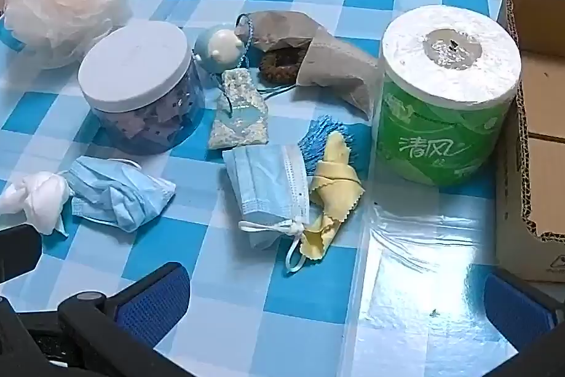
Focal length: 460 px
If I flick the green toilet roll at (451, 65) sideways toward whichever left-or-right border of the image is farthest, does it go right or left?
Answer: left
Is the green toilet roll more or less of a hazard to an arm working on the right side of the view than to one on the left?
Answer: more
